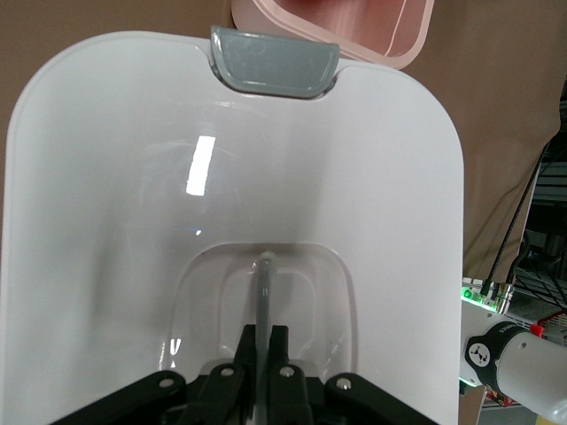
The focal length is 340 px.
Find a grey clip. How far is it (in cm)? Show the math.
Pixel: (260, 64)
Endpoints: (213, 56), (333, 74)
Size in the image = sqrt((333 - 213)^2 + (74 - 56)^2) = 121 px
Actual size: about 5.7 cm
Distance = focal length * actual size / size in the image = 340 * 5.7 / 121 = 16.0 cm
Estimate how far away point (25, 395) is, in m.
0.153
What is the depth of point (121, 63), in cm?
15.1
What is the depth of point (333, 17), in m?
0.508
